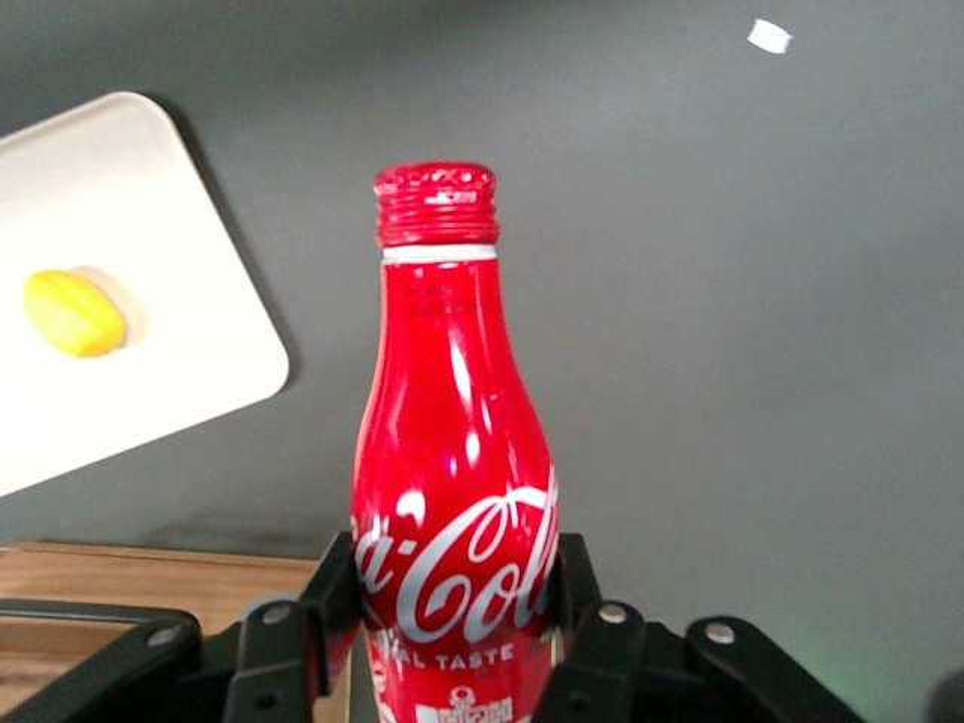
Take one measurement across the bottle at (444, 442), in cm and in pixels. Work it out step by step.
Physical size ≈ 4.2 cm
Opposite edges: (359, 442), (546, 442)
Size in the image = 546 - 359 = 187 px
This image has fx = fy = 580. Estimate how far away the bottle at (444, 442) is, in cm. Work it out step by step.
Distance from the camera = focal length · physical size / size in the image = 580 · 4.2 / 187 = 13.0 cm
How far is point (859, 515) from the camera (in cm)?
58.8
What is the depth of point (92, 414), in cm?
52.4
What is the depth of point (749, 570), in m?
0.60
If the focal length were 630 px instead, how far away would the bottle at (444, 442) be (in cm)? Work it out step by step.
Distance from the camera = focal length · physical size / size in the image = 630 · 4.2 / 187 = 14.1 cm
